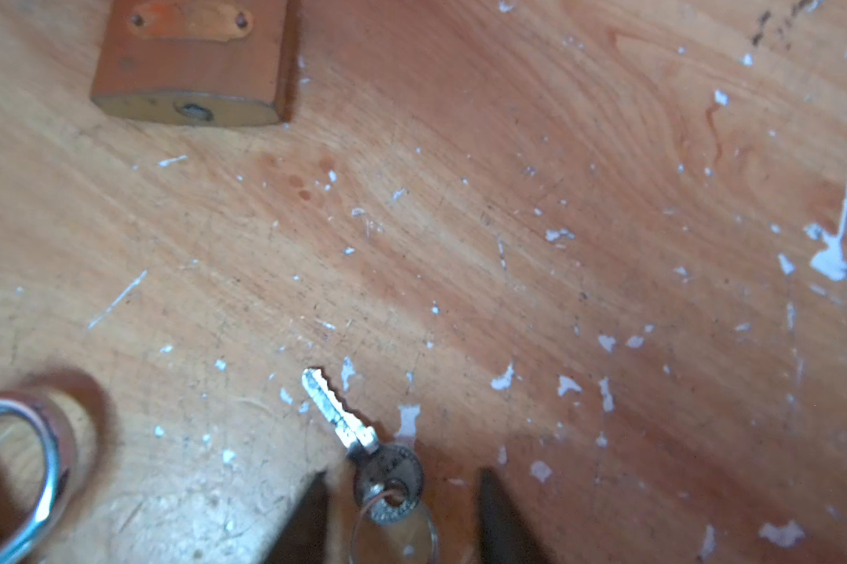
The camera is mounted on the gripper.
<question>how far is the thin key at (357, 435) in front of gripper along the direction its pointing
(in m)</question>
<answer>0.015 m</answer>
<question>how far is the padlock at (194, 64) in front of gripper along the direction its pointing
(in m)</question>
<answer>0.070 m</answer>
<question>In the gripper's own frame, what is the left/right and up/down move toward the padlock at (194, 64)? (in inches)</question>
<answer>left: 2.4 in; up: 3.4 in</answer>
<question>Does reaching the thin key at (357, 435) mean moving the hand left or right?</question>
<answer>left</answer>
